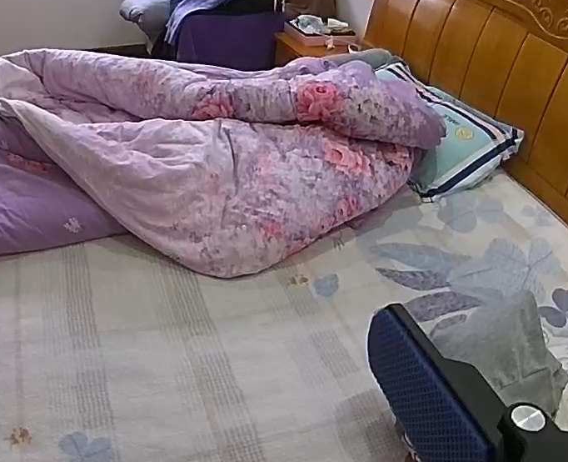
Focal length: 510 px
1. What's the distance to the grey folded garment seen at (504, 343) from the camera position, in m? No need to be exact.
It's roughly 0.70 metres from the lens.
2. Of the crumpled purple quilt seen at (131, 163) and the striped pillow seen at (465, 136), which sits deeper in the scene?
The striped pillow is further away.
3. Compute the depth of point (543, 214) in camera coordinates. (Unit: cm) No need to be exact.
Point (543, 214) sits about 133 centimetres away.
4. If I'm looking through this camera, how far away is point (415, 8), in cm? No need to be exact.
177 centimetres, roughly.
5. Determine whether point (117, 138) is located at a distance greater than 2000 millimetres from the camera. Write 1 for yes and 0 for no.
0
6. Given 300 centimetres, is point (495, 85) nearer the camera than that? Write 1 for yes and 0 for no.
1
